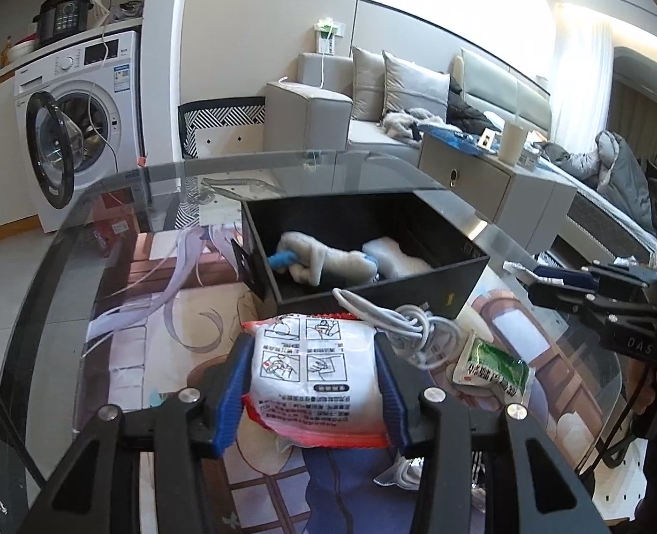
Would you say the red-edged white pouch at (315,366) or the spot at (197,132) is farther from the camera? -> The spot at (197,132).
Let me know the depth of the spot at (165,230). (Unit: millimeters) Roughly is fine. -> 305 mm.
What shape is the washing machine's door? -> Round
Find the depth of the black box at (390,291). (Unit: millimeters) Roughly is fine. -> 178 mm.
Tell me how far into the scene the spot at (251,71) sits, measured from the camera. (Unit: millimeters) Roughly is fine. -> 1355 mm.
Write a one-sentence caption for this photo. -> A black gripper holds a red-edged white packet over a glass table in a lived-in room.
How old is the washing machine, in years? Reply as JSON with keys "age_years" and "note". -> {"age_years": null, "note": "The photo doesn't show how old the washing machine is."}
